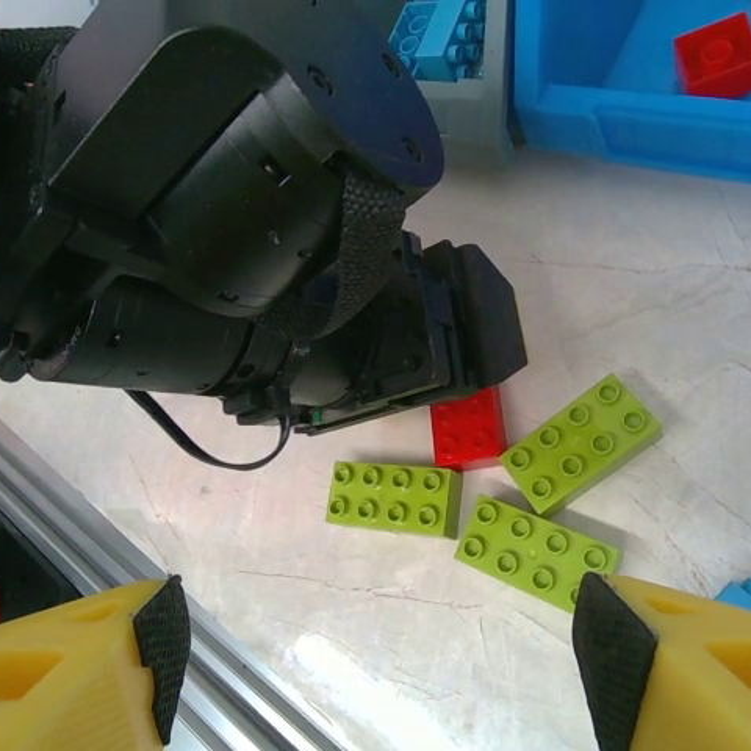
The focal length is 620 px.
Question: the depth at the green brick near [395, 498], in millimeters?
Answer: 296 millimeters.

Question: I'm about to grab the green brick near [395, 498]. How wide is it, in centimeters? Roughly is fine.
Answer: 3 centimeters.

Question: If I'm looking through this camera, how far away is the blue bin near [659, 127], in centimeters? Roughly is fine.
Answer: 26 centimeters.

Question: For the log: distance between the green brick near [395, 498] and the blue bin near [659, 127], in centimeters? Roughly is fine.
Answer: 20 centimeters.

